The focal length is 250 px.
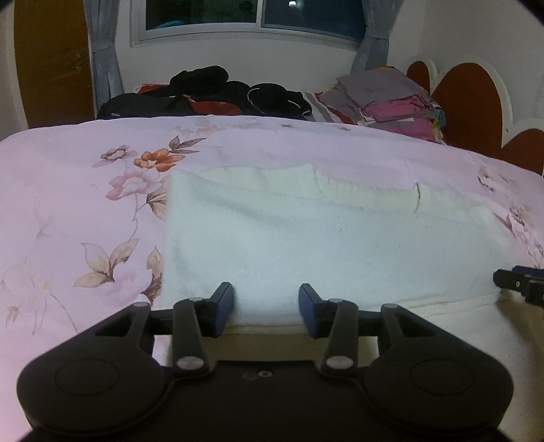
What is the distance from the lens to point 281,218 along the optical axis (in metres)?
0.22

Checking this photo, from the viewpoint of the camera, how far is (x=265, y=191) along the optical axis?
9.39 inches

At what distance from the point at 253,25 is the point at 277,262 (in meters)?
1.82

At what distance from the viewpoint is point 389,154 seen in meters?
0.34

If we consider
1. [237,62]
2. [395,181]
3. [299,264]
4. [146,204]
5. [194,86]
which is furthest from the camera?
[237,62]

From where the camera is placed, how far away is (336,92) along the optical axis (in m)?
1.44

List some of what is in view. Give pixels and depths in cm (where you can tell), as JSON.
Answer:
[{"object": "red-brown headboard", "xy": [469, 102]}, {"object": "pink floral bedspread", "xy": [68, 204], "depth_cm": 20.7}, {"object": "white knitted garment", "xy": [323, 238], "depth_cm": 20.4}]

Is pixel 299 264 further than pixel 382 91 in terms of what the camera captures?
No

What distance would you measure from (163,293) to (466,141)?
5.182 feet

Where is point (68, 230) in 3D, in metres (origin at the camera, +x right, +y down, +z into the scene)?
(-0.187, -0.001, 0.186)

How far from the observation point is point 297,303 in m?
0.16

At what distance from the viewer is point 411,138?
1.366 ft

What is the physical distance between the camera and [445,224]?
0.23 m

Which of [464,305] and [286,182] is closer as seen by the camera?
[464,305]

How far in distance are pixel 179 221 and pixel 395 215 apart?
0.21m

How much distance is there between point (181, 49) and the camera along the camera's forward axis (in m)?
1.33

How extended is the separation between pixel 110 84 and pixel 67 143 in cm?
150.1

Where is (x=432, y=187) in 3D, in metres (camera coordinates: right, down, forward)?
(0.225, -0.058, 0.285)
